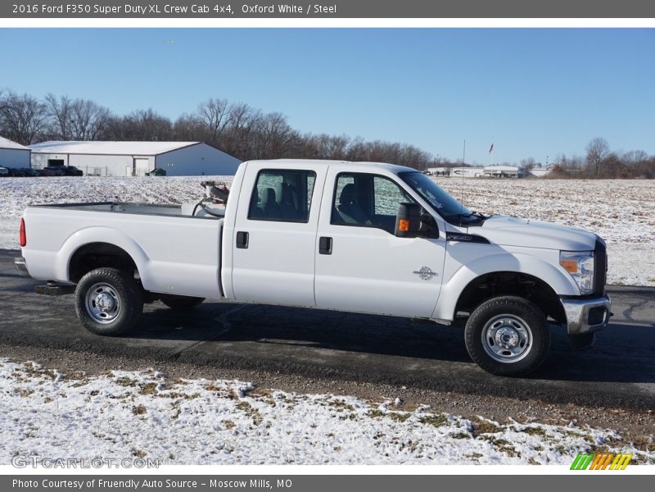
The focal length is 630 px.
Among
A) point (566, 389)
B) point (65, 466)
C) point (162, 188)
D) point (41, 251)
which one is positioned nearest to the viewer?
point (65, 466)

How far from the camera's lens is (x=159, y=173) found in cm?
6744

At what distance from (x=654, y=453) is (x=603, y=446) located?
34 cm

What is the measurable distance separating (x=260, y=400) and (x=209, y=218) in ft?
7.56

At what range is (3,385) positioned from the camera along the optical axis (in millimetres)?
5605

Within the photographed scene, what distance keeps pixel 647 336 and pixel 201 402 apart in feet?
18.0

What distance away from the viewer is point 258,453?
170 inches

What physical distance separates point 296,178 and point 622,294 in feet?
20.8

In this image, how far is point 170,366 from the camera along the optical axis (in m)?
6.30

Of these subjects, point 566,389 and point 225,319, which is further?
point 225,319

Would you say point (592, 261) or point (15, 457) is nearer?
point (15, 457)

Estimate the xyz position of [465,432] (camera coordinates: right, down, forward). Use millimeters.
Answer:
(1041, 1405, 4758)

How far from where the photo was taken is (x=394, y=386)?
5.83 meters

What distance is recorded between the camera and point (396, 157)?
11086 mm

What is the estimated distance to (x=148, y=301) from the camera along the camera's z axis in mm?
7887

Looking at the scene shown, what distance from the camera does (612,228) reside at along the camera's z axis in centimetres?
2138

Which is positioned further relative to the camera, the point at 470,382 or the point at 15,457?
the point at 470,382

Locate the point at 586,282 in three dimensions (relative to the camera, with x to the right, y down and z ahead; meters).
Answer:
(2.43, 0.34, 5.91)

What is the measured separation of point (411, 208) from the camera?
5.95 m

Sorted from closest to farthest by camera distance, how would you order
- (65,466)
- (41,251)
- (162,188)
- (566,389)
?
(65,466), (566,389), (41,251), (162,188)

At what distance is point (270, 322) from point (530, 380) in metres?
3.35

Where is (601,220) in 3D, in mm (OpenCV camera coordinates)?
(10334, -973, 23797)

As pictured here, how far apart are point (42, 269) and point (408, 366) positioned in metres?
4.36
